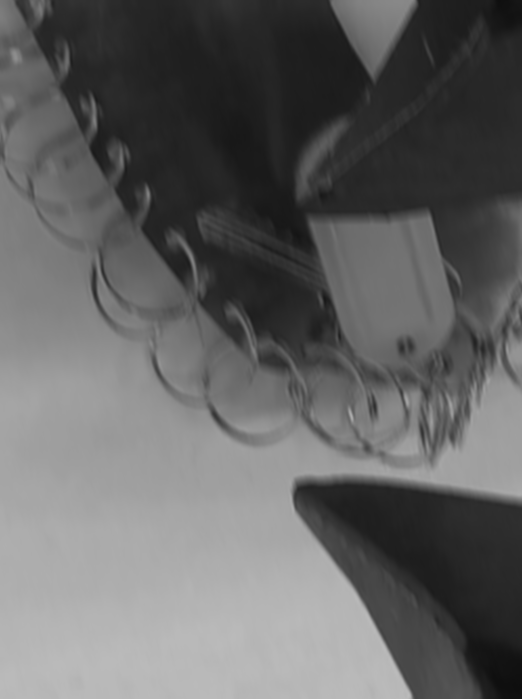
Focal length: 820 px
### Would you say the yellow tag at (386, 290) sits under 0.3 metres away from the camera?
yes

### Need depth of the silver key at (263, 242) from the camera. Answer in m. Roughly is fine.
about 0.16 metres

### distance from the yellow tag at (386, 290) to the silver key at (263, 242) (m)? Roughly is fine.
about 0.03 metres

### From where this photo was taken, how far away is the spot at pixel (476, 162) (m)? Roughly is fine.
about 0.10 metres

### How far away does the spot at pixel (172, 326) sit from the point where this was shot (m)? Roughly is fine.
about 0.17 metres

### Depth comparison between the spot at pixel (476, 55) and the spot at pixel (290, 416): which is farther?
the spot at pixel (290, 416)

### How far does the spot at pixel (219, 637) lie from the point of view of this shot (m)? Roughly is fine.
about 0.21 metres

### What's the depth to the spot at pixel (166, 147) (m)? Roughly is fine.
about 0.15 metres

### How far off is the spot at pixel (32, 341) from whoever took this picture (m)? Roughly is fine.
about 0.17 metres

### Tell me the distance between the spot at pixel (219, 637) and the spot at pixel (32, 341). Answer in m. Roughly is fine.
about 0.09 metres

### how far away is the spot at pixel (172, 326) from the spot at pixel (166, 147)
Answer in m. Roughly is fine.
about 0.04 metres

